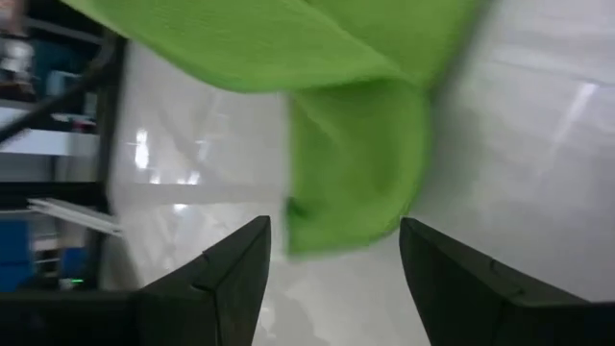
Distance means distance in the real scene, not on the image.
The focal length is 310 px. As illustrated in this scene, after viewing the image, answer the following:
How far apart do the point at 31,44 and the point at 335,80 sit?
2547mm

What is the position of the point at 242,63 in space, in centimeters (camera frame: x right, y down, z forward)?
(-2.8, -4.6, 13.1)

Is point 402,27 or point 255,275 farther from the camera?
point 402,27

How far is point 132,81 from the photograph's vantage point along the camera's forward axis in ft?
1.538

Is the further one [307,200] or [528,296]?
[307,200]

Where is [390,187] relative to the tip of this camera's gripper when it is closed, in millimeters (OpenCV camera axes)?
(24, -12, 24)

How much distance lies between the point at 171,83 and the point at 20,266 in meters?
3.664

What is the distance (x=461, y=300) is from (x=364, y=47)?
96mm

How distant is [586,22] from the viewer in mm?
101

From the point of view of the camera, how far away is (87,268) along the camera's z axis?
60.8 centimetres

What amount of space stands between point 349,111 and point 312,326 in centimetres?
12.7

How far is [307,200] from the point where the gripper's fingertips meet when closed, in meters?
0.054

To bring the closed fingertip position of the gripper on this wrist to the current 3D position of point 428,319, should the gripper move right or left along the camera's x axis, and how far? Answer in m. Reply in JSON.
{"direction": "right", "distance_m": 0.022}

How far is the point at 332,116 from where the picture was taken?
14.6 centimetres

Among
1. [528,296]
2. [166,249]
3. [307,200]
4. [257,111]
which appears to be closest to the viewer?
[528,296]

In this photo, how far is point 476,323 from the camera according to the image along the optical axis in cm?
6.6

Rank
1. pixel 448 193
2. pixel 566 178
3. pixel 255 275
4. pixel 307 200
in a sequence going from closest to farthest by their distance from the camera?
1. pixel 255 275
2. pixel 566 178
3. pixel 448 193
4. pixel 307 200

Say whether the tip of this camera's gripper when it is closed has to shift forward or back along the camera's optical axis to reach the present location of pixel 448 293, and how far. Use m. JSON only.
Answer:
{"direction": "back", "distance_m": 0.033}

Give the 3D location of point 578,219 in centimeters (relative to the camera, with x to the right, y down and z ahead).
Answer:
(8.8, 1.5, 10.1)

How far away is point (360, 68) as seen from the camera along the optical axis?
125 mm

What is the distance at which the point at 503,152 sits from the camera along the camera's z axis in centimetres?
11.6

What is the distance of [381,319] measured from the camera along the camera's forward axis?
0.499 feet

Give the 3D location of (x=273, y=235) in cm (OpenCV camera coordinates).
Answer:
(-2.4, 4.2, 21.2)

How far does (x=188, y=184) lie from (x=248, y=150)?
0.111 meters

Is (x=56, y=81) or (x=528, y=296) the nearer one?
(x=528, y=296)

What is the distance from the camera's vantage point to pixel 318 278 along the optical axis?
18.2 cm
